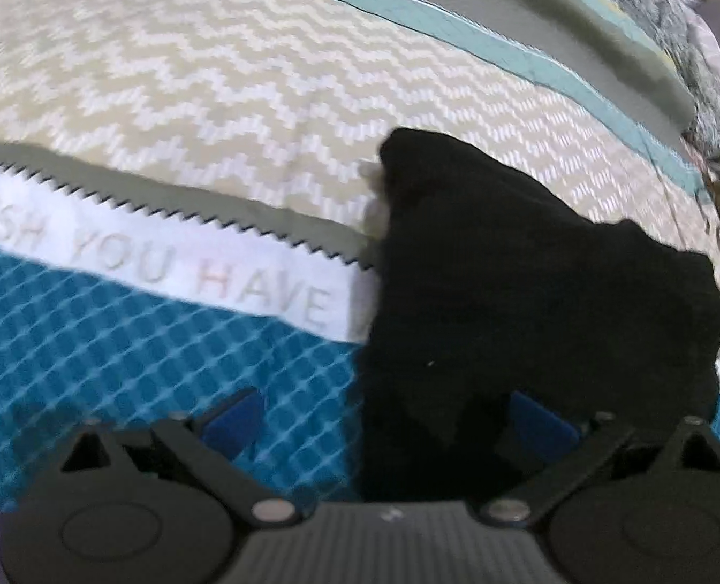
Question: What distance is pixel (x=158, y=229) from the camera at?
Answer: The camera is 0.174 m from pixel (x=158, y=229).

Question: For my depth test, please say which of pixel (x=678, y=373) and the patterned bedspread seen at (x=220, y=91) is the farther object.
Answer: Looks like the patterned bedspread seen at (x=220, y=91).

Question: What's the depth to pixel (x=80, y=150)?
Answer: Estimated at 0.168 m.

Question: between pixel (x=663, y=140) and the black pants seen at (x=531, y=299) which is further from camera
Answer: Looks like pixel (x=663, y=140).

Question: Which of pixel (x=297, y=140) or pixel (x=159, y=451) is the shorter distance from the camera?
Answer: Pixel (x=159, y=451) is nearer the lens.

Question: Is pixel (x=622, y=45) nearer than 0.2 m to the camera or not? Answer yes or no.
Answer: no

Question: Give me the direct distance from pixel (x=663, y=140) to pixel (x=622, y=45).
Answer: 0.184 m or so.

